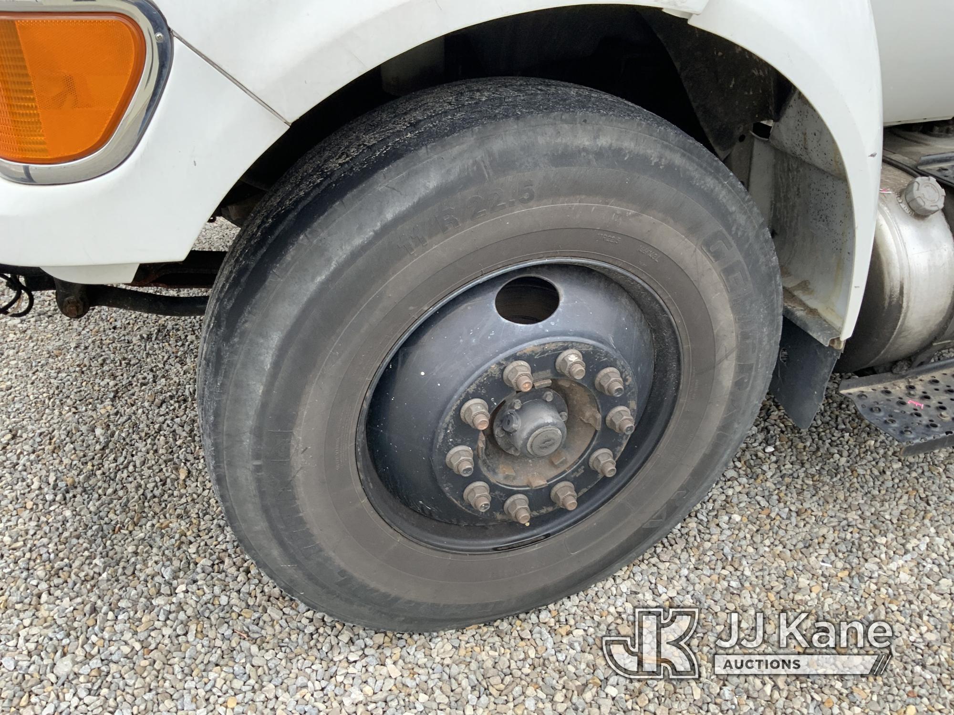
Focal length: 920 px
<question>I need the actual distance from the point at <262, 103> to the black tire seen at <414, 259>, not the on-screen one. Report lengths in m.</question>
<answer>0.33 metres</answer>
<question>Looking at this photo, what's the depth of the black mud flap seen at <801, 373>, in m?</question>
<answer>1.89 metres</answer>
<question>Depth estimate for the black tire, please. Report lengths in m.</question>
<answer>1.40 metres</answer>
